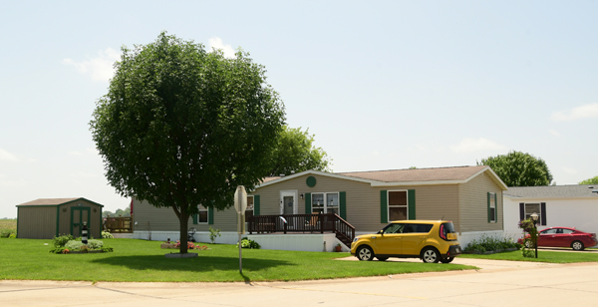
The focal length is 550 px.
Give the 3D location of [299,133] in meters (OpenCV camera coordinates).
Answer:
(0.05, -2.15, 57.91)

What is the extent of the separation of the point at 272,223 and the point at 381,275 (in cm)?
1289

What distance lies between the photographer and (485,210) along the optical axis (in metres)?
29.2

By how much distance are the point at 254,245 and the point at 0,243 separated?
42.5ft

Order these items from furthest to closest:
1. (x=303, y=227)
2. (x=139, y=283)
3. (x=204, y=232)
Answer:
(x=204, y=232)
(x=303, y=227)
(x=139, y=283)

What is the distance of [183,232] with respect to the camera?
65.9 feet

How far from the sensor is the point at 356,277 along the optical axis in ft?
50.3

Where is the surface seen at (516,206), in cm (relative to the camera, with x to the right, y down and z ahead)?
(1436, 352, 3628)

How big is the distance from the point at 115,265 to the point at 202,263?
267 cm

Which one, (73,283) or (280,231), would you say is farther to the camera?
(280,231)

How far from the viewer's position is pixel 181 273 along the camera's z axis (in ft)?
49.6

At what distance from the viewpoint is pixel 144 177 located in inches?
751

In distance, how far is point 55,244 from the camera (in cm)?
2255

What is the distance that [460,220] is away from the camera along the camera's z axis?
84.6ft

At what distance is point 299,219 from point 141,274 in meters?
13.4

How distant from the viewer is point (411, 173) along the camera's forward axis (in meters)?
29.2

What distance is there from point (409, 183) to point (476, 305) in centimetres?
1684

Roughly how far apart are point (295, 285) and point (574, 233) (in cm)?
2283

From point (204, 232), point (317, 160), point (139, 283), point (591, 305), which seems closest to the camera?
point (591, 305)

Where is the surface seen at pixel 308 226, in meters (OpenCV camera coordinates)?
(0.47, 3.63, 27.25)

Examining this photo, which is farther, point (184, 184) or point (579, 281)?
point (184, 184)

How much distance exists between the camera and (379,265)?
17844 millimetres

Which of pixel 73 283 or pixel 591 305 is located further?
pixel 73 283
